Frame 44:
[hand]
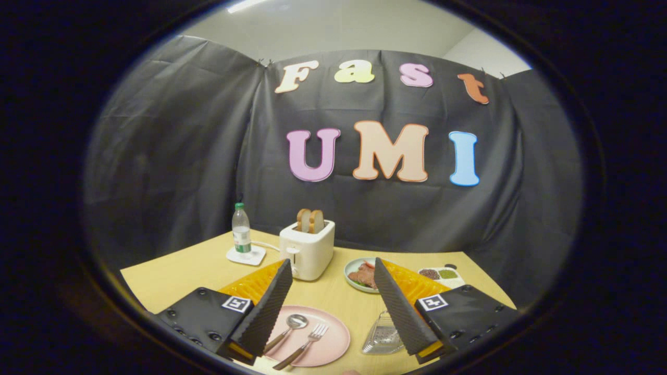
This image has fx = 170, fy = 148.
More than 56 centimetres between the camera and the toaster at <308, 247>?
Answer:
No.
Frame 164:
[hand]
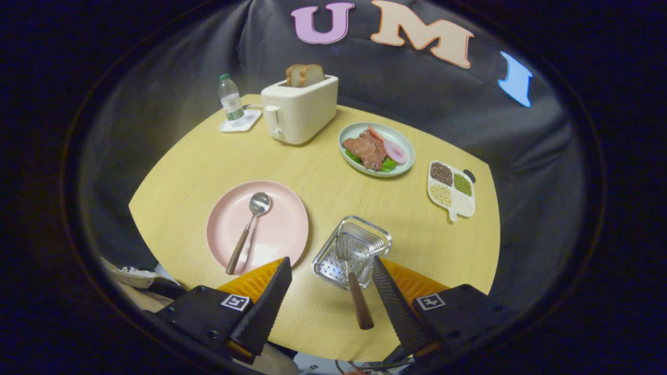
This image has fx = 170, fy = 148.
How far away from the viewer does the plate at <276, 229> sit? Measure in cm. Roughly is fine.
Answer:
30 centimetres.
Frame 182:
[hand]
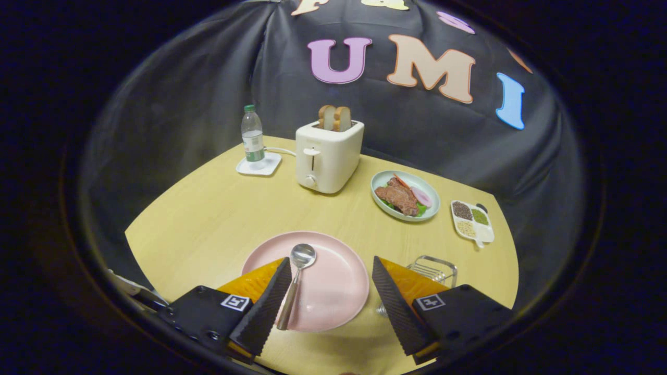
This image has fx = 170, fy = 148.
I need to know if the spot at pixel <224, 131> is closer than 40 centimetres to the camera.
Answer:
No.
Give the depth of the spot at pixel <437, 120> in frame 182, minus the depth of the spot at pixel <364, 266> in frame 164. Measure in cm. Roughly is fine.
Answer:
24 centimetres.
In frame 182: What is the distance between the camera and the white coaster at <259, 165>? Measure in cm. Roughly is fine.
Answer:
50 centimetres.
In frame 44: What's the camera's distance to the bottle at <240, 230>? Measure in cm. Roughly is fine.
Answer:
51 centimetres.
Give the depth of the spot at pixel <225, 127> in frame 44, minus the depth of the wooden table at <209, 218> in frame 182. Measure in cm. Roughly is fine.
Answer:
49 centimetres.
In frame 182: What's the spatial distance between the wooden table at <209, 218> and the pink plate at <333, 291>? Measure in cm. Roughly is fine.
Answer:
34 centimetres.
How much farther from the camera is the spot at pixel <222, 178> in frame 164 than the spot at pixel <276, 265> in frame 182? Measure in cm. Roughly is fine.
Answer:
24 centimetres.
